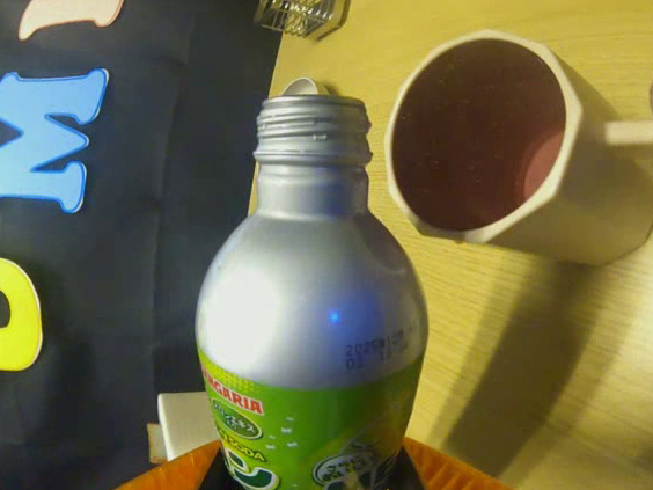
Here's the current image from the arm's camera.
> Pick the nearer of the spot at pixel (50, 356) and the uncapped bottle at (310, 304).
The uncapped bottle at (310, 304).
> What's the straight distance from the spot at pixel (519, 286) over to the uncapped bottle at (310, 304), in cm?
15.2 cm.
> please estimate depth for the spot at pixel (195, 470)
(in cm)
10.2 cm.
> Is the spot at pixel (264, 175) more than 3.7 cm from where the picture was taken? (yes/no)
Yes.
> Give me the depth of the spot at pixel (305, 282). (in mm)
79 mm.
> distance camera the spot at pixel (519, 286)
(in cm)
18.5 cm.
